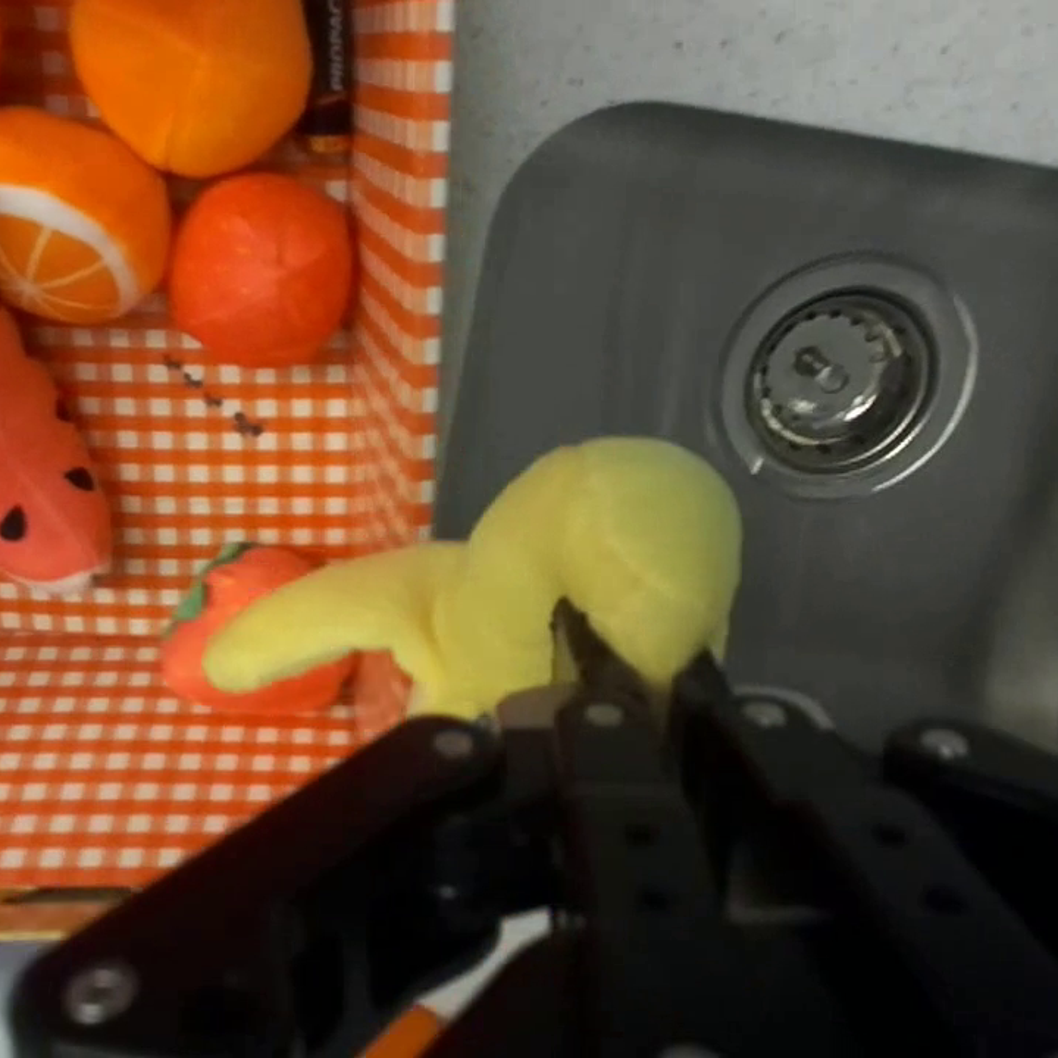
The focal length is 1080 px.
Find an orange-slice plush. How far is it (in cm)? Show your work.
Pixel: (56, 196)
Edge pixels: (25, 311), (81, 122)
Span in pixels = √((81 − 25)² + (311 − 122)²) = 197 px
Physical span ≈ 4.9 cm
Distance = focal length × physical span / span in pixels = 1080 × 4.9 / 197 = 26.9 cm
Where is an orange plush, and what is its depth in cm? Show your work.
Pixel: (194, 68)
Edge pixels: (85, 88), (307, 88)
Span in pixels = 307 − 85 = 222 px
Physical span ≈ 5.2 cm
Distance = focal length × physical span / span in pixels = 1080 × 5.2 / 222 = 25.3 cm
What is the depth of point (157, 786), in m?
0.312
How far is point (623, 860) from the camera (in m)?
0.094
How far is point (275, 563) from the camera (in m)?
0.327
